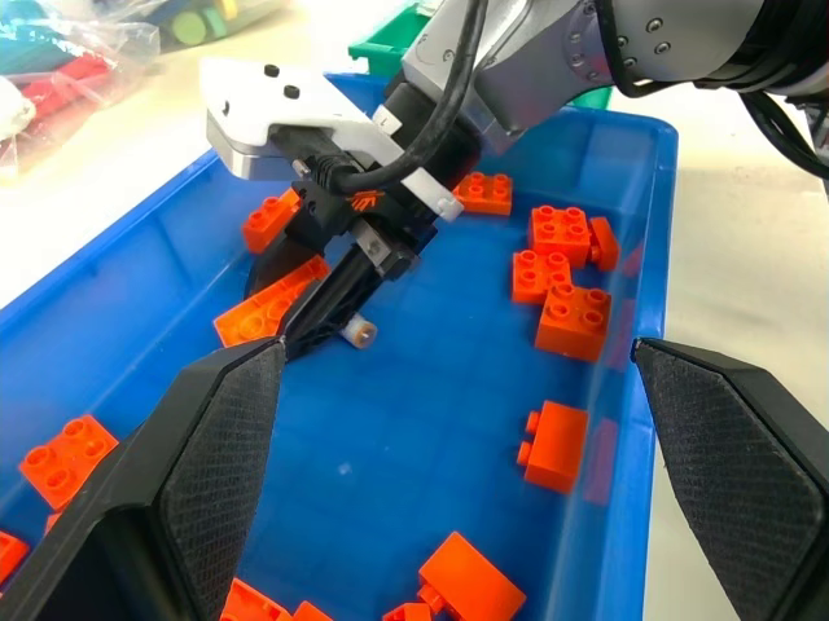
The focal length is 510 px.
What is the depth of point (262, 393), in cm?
9.0
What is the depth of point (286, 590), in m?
0.175
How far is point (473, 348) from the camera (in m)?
0.247
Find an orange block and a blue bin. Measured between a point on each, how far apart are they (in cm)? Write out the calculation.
Orange block: at (551, 459), depth ≈ 18.6 cm
Blue bin: at (398, 434), depth ≈ 21.8 cm
Offset in the image plane ≈ 5.7 cm
Depth offset = 21.8 - 18.6 = 3.2 cm
Straight-line distance = √(offset in the image plane² + depth offset²) = √(5.7² + 3.2²) = 6.5 cm
